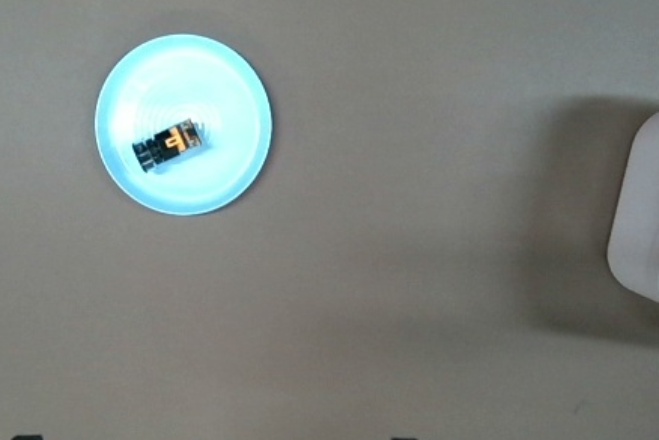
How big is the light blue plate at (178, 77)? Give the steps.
Physical size ≈ 18.5 cm
Opposite edges: (183, 35), (183, 214)
Size in the image = 214 - 35 = 179 px
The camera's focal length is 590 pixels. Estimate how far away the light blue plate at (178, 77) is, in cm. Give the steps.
Depth = focal length × physical size / size in the image = 590 × 18.5 / 179 = 61.0 cm
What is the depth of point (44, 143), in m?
0.633
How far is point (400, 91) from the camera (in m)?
0.612
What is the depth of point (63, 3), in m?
0.612
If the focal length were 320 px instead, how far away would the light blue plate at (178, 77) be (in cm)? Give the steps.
Depth = focal length × physical size / size in the image = 320 × 18.5 / 179 = 33.1 cm
